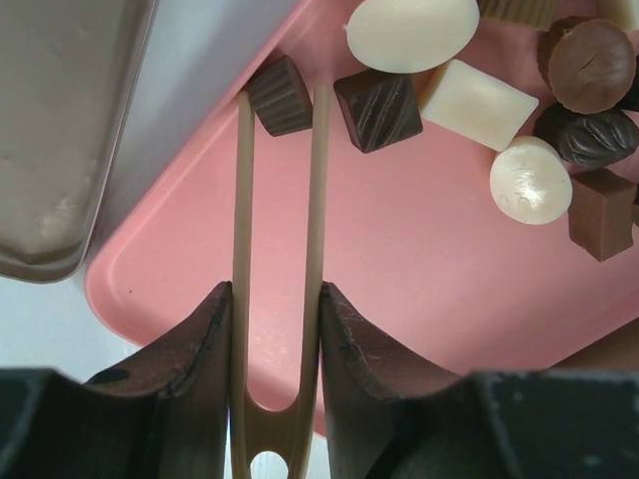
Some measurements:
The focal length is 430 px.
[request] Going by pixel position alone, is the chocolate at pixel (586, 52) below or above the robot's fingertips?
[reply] above
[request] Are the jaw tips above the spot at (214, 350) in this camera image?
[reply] yes
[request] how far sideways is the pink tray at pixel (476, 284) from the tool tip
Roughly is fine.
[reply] 10 cm right
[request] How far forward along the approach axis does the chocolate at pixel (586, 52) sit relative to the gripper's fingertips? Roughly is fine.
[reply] 6 cm
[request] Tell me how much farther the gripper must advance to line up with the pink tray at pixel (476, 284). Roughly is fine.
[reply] 4 cm
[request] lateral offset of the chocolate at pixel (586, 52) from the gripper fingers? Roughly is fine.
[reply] 10 cm right
